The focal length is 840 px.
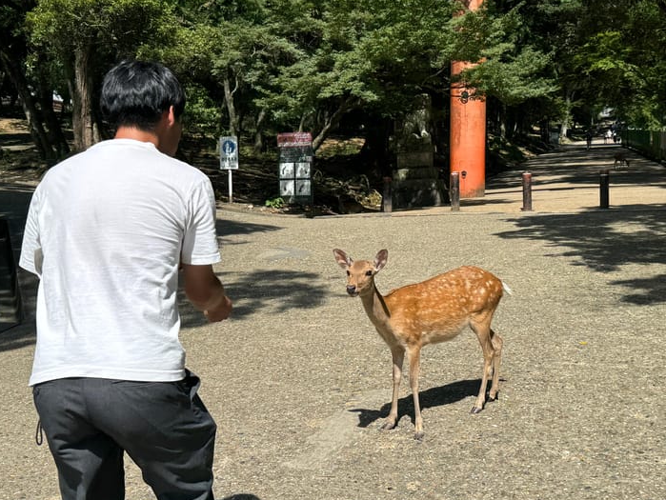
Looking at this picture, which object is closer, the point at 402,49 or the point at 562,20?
the point at 402,49

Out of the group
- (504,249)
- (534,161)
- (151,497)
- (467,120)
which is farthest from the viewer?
(534,161)

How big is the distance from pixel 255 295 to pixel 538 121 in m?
65.0

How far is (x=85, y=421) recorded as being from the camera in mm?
2406

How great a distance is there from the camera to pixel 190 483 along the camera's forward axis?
2.54 m

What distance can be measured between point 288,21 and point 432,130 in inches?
259

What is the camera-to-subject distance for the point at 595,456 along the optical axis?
459 centimetres

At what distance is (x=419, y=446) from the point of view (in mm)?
4944

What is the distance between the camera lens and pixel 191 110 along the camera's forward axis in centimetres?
2885

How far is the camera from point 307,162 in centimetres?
2135

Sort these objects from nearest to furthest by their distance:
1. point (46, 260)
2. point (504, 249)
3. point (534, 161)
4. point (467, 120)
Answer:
point (46, 260) → point (504, 249) → point (467, 120) → point (534, 161)

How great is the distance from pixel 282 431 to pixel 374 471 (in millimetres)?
926

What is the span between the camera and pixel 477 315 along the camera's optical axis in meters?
5.55

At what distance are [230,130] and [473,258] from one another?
64.3ft

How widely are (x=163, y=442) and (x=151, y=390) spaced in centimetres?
17

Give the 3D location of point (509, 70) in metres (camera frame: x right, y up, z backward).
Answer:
(4.81, 4.89, -22.86)

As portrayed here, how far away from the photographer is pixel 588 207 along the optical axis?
63.1 ft

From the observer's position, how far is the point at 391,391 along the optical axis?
608 cm

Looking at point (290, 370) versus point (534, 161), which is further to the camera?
point (534, 161)

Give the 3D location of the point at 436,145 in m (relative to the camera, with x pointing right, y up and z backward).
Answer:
(4.15, 4.18, -33.53)

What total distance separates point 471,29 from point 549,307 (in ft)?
44.5

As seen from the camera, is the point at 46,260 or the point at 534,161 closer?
the point at 46,260

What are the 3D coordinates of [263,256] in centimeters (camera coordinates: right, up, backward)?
(-110, -11, -1336)
